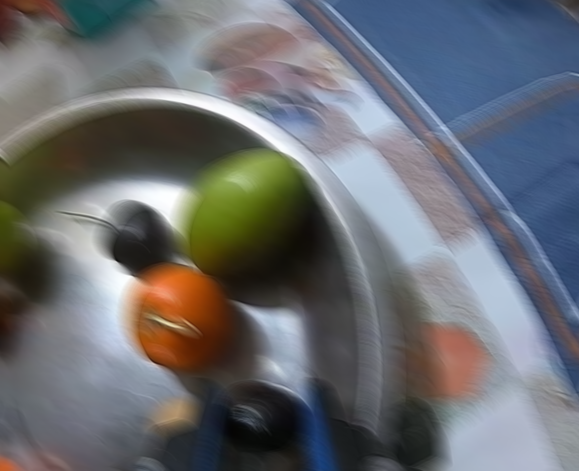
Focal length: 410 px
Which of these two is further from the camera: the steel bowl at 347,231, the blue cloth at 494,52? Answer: The blue cloth.
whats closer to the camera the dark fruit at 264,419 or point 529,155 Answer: The dark fruit at 264,419.
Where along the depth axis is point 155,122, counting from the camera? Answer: 6.8 in.
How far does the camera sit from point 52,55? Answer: 10.0 in.
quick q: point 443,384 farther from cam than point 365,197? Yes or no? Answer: No.
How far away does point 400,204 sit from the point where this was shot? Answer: 6.7 in.
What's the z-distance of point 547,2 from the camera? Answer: 9.4 in.
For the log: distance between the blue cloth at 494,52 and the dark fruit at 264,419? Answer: 9.3 in.
